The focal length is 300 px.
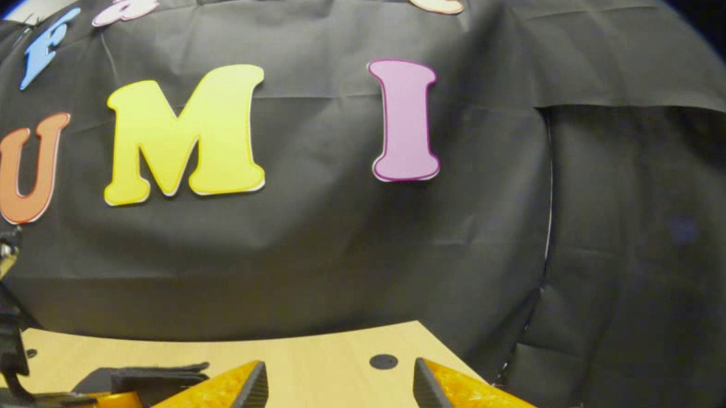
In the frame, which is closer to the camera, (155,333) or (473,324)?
(155,333)

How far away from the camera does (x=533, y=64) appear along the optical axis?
679mm

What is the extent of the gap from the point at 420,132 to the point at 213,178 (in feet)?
1.519

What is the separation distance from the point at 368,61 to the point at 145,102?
0.525 m

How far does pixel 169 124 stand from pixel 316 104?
32.9 centimetres

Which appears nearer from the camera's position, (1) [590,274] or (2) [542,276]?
(1) [590,274]

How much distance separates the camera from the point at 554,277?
2.337 ft

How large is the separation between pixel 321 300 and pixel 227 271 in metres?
0.233

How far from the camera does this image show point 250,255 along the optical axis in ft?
1.940

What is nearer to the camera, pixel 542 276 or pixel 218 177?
pixel 218 177

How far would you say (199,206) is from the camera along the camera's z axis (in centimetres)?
55.6

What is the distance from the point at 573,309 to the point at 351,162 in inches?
29.82

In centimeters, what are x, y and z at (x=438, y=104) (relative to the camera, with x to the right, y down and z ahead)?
(18.1, -27.4, 65.6)

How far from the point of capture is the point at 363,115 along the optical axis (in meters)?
0.627

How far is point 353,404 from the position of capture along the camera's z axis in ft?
1.368

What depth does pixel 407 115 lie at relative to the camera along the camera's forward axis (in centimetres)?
63.9

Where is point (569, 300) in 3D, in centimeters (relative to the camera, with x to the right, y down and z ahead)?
(60.3, 28.4, 65.3)

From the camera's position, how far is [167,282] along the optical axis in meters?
0.539

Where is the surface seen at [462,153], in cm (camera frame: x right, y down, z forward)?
(24.3, -14.7, 68.8)

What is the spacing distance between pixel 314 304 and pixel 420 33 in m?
0.828

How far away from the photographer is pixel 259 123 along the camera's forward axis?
1.909 feet
